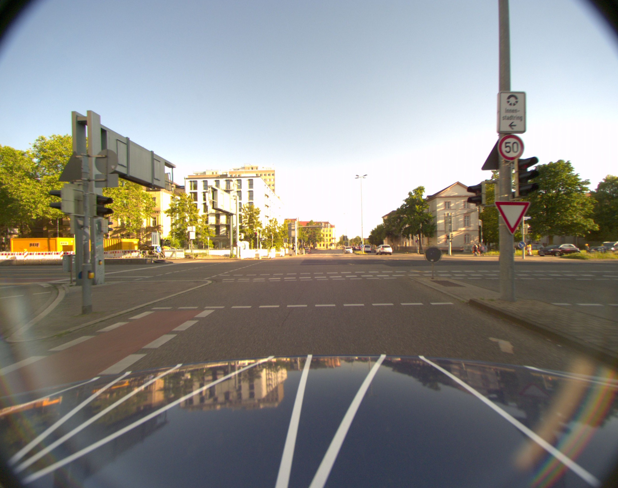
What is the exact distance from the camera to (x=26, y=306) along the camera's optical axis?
6.72m

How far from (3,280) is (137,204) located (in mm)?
35445

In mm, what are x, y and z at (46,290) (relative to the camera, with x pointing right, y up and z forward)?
(-10989, -1843, 9047)

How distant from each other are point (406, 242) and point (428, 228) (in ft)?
81.6

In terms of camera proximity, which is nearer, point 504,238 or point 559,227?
point 559,227

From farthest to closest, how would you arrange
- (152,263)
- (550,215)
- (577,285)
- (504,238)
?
1. (504,238)
2. (550,215)
3. (152,263)
4. (577,285)

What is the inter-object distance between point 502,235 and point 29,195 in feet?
267

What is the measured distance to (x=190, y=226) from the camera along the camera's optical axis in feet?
130

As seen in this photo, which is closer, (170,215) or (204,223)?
(170,215)

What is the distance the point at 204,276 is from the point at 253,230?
3497 centimetres

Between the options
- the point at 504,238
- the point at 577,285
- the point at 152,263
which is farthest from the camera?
the point at 504,238

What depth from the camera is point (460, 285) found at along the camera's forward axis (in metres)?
8.21

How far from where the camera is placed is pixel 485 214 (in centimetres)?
523

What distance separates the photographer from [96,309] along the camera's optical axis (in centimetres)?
605

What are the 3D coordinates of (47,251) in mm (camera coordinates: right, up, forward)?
(-32046, -628, 26458)

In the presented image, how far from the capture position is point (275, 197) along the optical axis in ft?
227

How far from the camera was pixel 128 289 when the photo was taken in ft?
28.9

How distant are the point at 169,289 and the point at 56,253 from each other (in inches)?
1169

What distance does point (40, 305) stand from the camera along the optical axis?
22.4ft

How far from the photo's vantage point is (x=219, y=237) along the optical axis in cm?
5239

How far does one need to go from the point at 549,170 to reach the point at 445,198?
53.1 ft

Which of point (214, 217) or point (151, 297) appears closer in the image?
point (151, 297)

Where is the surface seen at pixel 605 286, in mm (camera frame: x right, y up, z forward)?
(11076, -1497, 8139)
